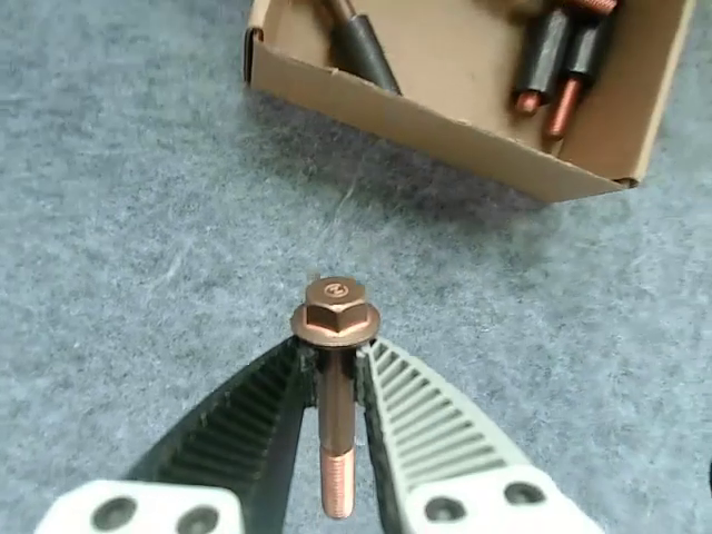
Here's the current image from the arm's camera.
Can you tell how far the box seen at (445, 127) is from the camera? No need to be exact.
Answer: ~7 inches.
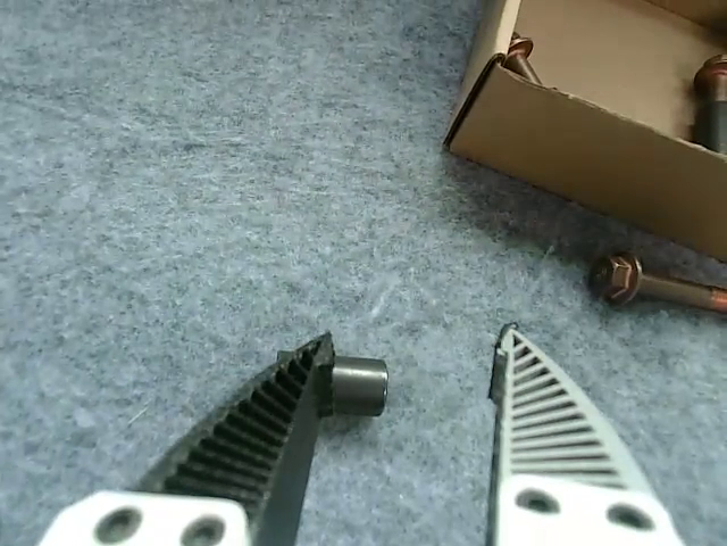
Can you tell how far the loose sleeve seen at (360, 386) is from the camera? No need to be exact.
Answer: ~6 inches.
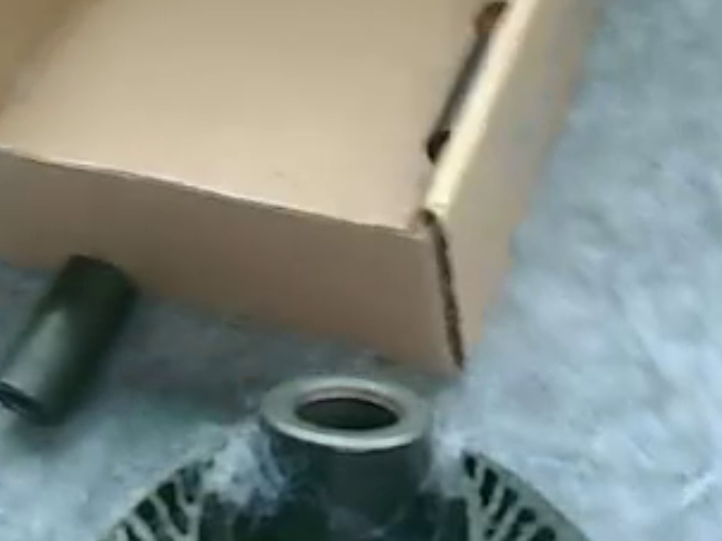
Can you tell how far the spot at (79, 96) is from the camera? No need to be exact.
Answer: ~12 inches.
